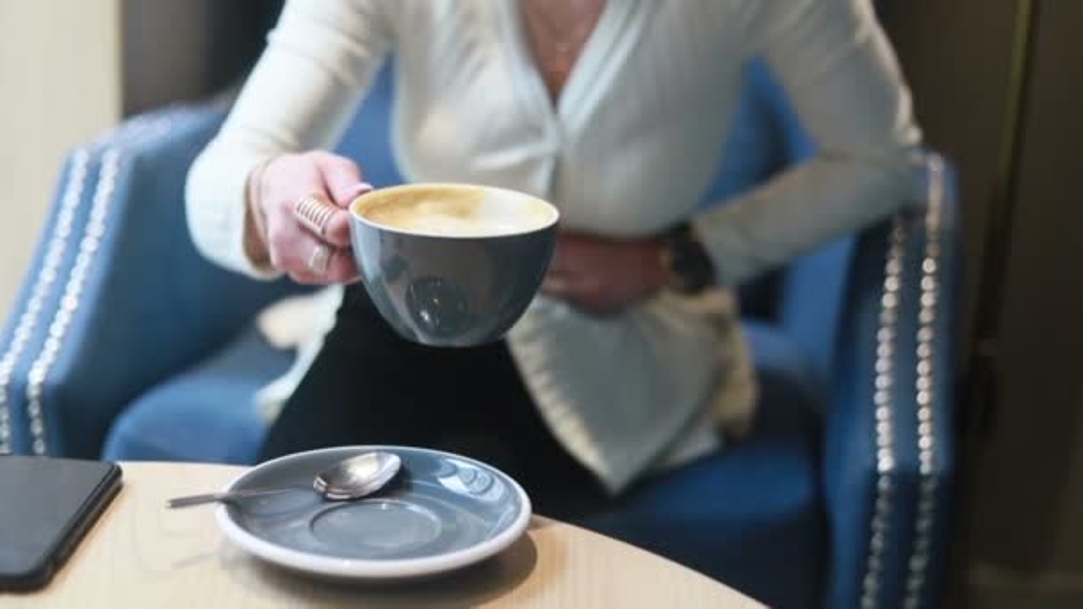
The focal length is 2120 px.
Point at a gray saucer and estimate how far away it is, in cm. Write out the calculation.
Position in the image: (382, 522)
Opposite edges: (218, 519), (528, 511)
Span in pixels = sqrt((528 - 218)^2 + (519 - 511)^2) = 310 px
True span ≈ 15.0 cm
Distance = focal length * true span / span in pixels = 2120 * 15.0 / 310 = 102.6 cm
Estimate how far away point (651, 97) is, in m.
1.378
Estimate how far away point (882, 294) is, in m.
1.458
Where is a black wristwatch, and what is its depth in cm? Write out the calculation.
Position in the image: (686, 260)
Opposite edges: (674, 228), (699, 291)
Span in pixels = sqrt((699 - 674)^2 + (291 - 228)^2) = 68 px
True span ≈ 4.6 cm
Distance = focal length * true span / span in pixels = 2120 * 4.6 / 68 = 143.4 cm
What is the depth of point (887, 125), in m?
1.425
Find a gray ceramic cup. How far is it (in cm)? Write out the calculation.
Position in the image: (451, 259)
Opposite edges: (355, 255), (549, 260)
Span in pixels = sqrt((549 - 355)^2 + (260 - 255)^2) = 194 px
True span ≈ 9.4 cm
Distance = focal length * true span / span in pixels = 2120 * 9.4 / 194 = 102.7 cm
